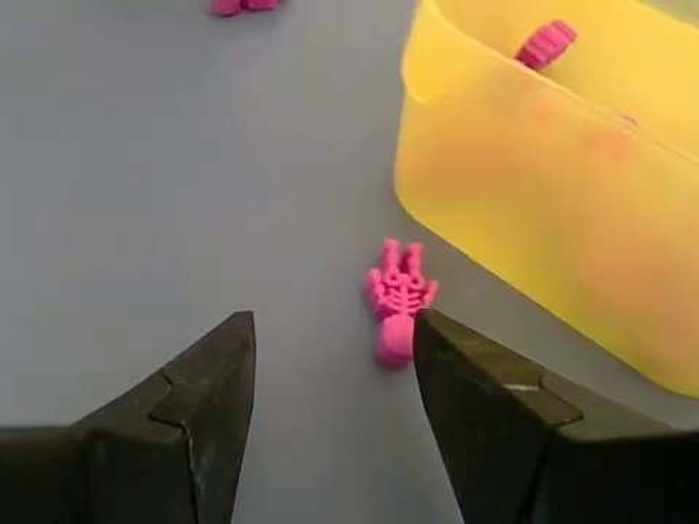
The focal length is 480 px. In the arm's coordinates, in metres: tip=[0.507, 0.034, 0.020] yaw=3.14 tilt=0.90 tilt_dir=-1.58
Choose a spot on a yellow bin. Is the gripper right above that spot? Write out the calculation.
Yellow bin: pixel (597, 204)
Spot straight below the gripper: (329, 373)
Offset right in the image ≈ 0.053 m
Offset up in the image ≈ 0.021 m
Image right, in the arm's axes = (cos(yaw), sin(yaw)) = (cos(3.14), sin(3.14)) = (-1.000, 0.002)
Image up, in the arm's axes = (-sin(yaw), cos(yaw)) = (-0.002, -1.000)
Move = offset right × image right + offset up × image up = 0.053 × (-1.000, 0.002) + 0.021 × (-0.002, -1.000) = (-0.053, -0.021) m
Goal = tip + move = (0.507, 0.034) + (-0.053, -0.021) = (0.454, 0.013) m
Length of the move = √((-0.053)² + (-0.021)²) = 0.057 m
Lined up (within 0.02 m)? 0.057 ≥ 0.02, so no
